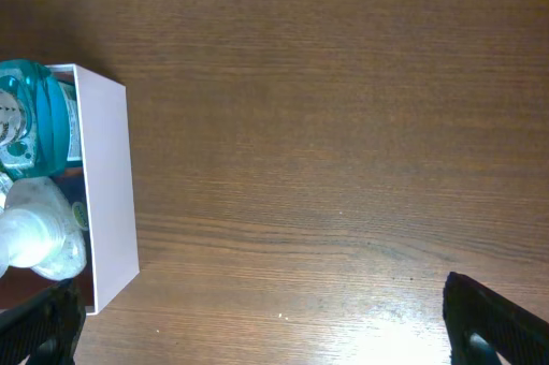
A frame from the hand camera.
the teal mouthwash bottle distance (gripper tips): 18.2 centimeters
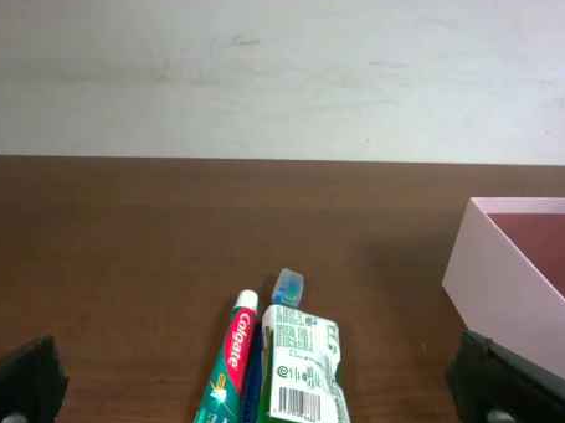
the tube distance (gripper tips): 17.6 centimeters
